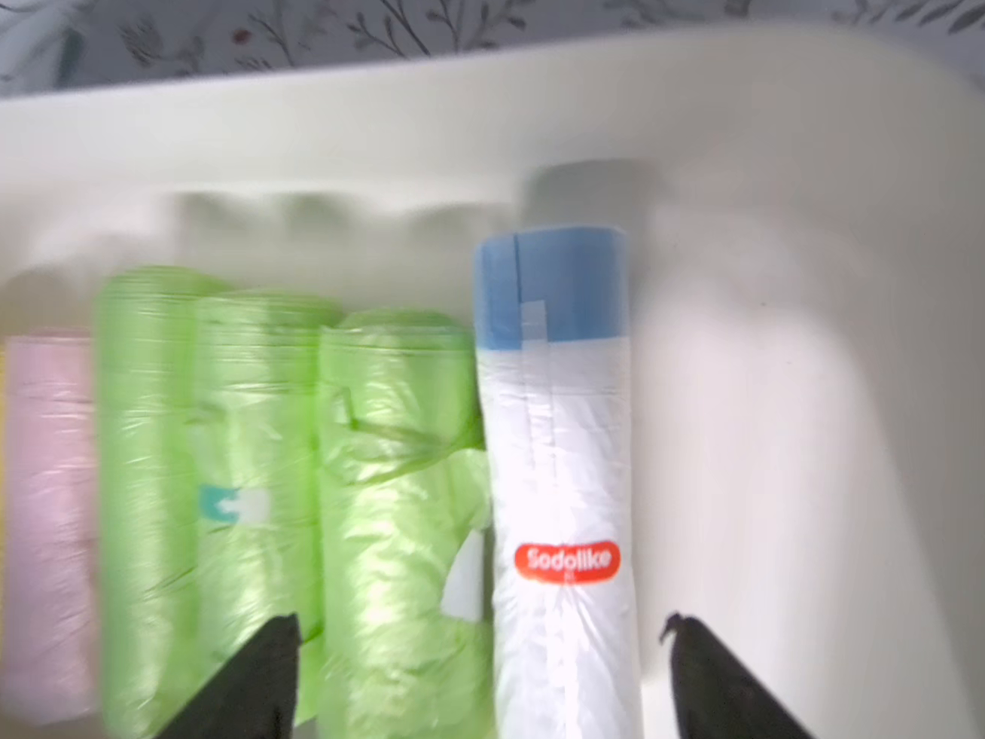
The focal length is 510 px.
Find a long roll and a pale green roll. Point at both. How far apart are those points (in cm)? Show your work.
Long roll: at (408, 727), depth ≈ 14.6 cm
Pale green roll: at (257, 331), depth ≈ 15.7 cm
Difference in the image plane ≈ 11.7 cm
Depth difference = 15.7 − 14.6 = 1.1 cm
Straight-line distance = √(difference in the image plane² + depth difference²) = √(11.7² + 1.1²) = 11.8 cm
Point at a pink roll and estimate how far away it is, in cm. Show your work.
Position in the image: (47, 682)
Opposite edges: (45, 723), (55, 330)
Apparent span = √((55 − 45)² + (723 − 330)²) = 393 px
Real span ≈ 14.0 cm
Distance = focal length × real span ÷ apparent span = 510 × 14.0 ÷ 393 = 18.2 cm
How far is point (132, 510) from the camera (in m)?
0.176
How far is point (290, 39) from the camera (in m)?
0.209
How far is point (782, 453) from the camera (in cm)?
15.5
